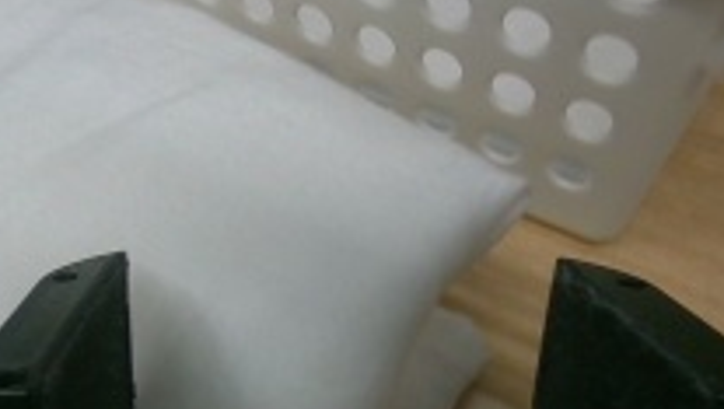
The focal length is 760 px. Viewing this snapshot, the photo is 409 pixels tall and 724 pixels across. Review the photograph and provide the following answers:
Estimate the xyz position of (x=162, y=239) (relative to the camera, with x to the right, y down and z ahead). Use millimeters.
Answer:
(-38, 6, 140)

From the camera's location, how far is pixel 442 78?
0.165 meters

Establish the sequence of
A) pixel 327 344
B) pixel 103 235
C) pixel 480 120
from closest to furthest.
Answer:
pixel 327 344
pixel 103 235
pixel 480 120

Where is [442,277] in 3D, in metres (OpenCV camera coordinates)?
(0.013, 0.013, 0.134)

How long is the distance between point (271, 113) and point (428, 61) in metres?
0.034

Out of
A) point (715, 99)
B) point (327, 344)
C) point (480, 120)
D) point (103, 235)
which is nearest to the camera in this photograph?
point (327, 344)

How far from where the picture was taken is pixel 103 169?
160mm

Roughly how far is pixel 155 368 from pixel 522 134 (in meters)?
0.090

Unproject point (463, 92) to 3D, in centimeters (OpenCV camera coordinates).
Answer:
(2.0, -2.3, 16.4)

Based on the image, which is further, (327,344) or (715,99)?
(715,99)

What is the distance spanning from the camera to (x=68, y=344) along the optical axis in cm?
7.5

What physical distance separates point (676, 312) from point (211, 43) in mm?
126

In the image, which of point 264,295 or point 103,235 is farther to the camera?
point 103,235

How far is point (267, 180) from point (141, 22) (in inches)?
2.68

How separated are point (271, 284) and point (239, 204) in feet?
0.075

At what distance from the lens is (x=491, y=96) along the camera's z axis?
6.35 inches

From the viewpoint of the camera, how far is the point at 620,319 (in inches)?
3.43

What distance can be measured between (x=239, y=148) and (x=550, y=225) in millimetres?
74

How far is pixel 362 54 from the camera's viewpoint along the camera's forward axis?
0.570 ft

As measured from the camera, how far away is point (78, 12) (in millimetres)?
194

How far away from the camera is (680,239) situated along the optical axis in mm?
181

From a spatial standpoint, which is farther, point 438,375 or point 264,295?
point 438,375

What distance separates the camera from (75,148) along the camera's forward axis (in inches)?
6.46
